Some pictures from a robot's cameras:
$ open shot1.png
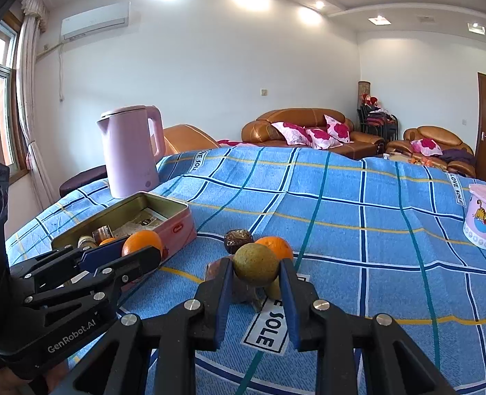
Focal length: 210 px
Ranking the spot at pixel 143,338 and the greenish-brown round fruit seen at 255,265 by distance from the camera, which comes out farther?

The greenish-brown round fruit seen at 255,265.

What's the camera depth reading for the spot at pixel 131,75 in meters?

Approx. 1.777 meters.

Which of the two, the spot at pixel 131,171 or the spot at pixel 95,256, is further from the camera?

The spot at pixel 131,171.

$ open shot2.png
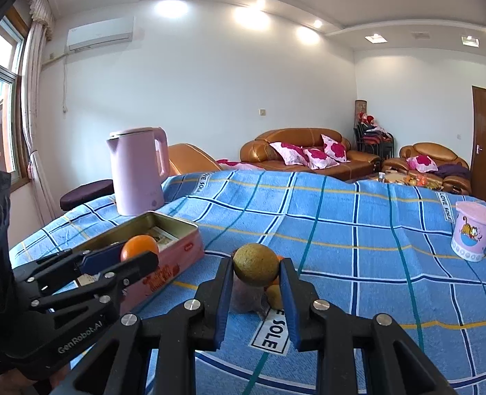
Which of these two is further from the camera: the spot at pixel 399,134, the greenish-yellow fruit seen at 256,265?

The spot at pixel 399,134.

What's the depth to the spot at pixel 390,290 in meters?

Approx. 0.195 meters.

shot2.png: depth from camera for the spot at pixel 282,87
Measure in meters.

Approx. 2.818 meters.

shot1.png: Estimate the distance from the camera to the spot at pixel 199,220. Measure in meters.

Approx. 0.331 meters.

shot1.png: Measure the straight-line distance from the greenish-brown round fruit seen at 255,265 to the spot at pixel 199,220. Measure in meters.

Approx. 0.235 meters.

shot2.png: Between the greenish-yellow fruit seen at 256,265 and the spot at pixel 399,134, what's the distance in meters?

Approx. 4.398 meters.

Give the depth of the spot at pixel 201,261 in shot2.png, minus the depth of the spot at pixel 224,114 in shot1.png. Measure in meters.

-2.170 meters.

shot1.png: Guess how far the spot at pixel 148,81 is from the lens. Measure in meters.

Approx. 1.897 meters.

